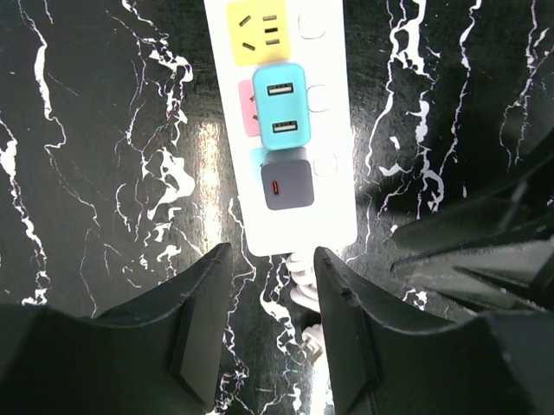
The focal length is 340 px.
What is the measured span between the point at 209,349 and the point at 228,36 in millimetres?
171

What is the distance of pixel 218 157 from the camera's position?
24.9 centimetres

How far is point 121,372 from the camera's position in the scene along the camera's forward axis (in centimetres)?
5.5

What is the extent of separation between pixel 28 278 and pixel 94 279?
57 millimetres

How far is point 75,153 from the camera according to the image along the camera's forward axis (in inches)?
9.78

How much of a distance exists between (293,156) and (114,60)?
145 mm

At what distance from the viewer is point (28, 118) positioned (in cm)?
24.0

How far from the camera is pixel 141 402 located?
0.063 metres

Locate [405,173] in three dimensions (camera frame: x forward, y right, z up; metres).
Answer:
(0.253, 0.096, 0.028)

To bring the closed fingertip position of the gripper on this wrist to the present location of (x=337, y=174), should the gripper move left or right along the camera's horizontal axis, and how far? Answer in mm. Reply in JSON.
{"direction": "right", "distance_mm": 41}

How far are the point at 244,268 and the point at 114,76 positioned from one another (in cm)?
17.2

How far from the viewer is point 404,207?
263 millimetres

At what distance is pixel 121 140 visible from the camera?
0.804 ft

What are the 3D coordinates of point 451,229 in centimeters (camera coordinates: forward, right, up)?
(21.8, 11.3, -1.2)

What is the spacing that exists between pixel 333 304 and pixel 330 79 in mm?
146

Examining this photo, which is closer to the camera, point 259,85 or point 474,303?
point 259,85

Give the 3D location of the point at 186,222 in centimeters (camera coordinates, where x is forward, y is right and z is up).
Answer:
(26.7, -7.3, -0.9)

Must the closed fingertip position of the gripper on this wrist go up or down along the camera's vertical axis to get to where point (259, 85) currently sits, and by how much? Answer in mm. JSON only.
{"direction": "up", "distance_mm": 80}

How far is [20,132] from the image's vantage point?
243 mm

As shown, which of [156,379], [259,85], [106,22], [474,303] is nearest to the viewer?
[156,379]

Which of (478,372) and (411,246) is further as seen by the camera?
(411,246)

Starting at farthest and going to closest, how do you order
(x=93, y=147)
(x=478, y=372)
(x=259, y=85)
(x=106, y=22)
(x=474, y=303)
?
1. (x=93, y=147)
2. (x=106, y=22)
3. (x=474, y=303)
4. (x=259, y=85)
5. (x=478, y=372)

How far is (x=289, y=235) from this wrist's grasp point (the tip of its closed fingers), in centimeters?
8.8

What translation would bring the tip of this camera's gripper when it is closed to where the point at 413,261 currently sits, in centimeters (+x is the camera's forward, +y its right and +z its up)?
(4.9, 8.2, -1.1)

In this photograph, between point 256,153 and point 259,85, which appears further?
point 256,153

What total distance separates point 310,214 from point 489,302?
4.63 inches

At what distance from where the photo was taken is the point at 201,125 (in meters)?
0.241
